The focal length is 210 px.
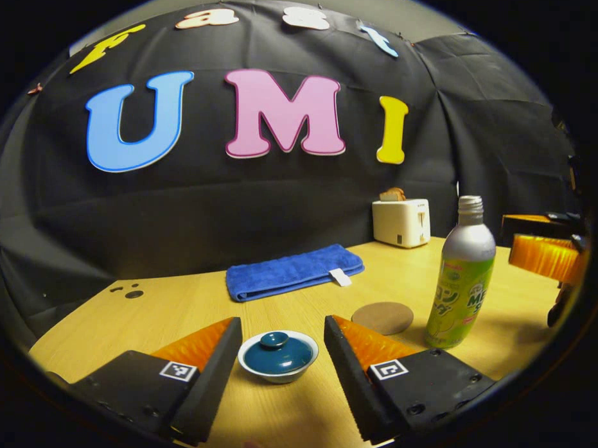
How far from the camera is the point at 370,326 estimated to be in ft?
0.813

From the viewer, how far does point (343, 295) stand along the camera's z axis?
0.364 meters

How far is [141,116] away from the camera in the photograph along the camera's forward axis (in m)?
0.360

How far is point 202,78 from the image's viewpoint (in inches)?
15.98

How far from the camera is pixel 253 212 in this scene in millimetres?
574

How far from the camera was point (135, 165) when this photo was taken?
0.398 meters

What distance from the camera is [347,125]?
62.1 cm

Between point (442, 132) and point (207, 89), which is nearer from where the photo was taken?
point (207, 89)

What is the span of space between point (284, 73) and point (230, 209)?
53.1 centimetres

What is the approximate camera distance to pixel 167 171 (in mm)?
449

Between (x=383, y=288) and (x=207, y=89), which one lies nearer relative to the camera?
(x=383, y=288)

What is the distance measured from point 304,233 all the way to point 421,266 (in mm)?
367

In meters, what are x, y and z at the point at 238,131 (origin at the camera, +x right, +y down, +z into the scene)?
(-0.161, -0.286, 0.498)

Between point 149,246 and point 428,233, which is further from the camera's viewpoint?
point 428,233

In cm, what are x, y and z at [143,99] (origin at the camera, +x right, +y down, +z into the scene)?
(-42.4, -40.3, 34.3)

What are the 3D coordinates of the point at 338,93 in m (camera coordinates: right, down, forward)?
(0.145, -0.517, 0.580)

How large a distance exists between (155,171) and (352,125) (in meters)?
0.640

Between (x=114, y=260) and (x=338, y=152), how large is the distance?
817 millimetres

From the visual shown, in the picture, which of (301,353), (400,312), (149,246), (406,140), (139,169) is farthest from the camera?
(406,140)

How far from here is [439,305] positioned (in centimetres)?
16.5

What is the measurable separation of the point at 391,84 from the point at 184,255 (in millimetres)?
1088

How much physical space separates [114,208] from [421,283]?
0.784 meters

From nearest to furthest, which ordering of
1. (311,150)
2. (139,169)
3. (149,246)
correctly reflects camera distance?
(139,169) < (149,246) < (311,150)
